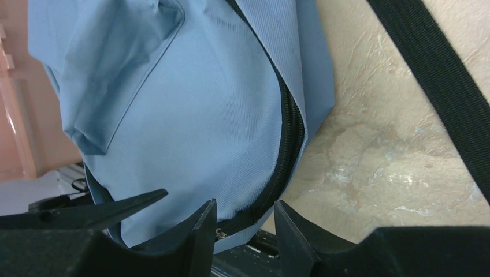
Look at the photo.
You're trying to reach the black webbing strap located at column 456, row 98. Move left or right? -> right
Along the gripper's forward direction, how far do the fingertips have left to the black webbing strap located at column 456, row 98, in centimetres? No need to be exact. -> 5 cm
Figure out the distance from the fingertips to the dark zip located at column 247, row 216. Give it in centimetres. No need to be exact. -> 3 cm
